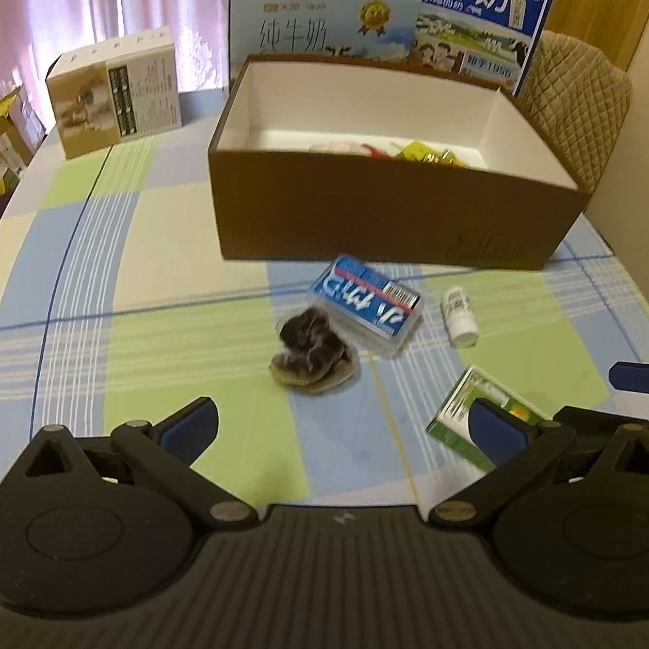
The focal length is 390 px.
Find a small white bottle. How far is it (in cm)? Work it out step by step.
Pixel: (459, 318)
Edge pixels: (448, 289), (469, 347)
Apparent span = sqrt((469 - 448)^2 + (347 - 289)^2) = 62 px
Actual span: about 5.3 cm
Distance = focal length * actual span / apparent span = 390 * 5.3 / 62 = 33.3 cm
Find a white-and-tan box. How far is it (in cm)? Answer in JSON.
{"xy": [116, 98], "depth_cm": 38.5}
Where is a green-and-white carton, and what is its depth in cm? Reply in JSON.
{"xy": [457, 422], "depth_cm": 24.6}
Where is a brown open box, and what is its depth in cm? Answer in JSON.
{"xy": [385, 221], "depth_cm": 32.0}
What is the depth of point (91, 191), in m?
0.383
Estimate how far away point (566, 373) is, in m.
0.317
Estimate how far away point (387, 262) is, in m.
0.367
